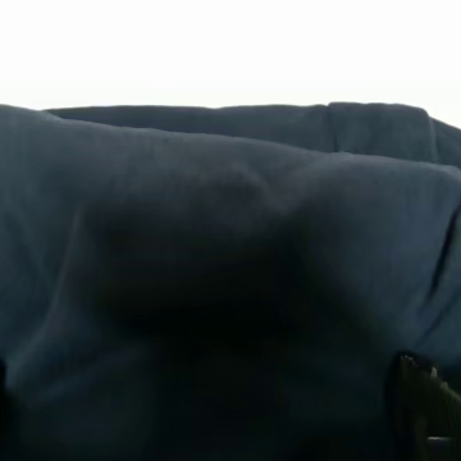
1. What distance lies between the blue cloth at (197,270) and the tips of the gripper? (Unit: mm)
25 millimeters
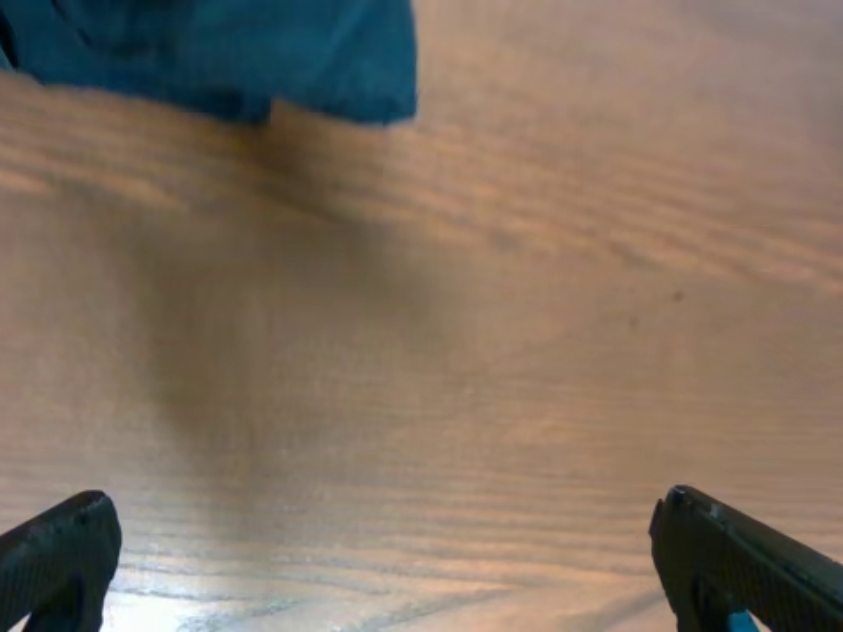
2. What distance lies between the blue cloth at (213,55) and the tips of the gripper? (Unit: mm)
259 millimeters
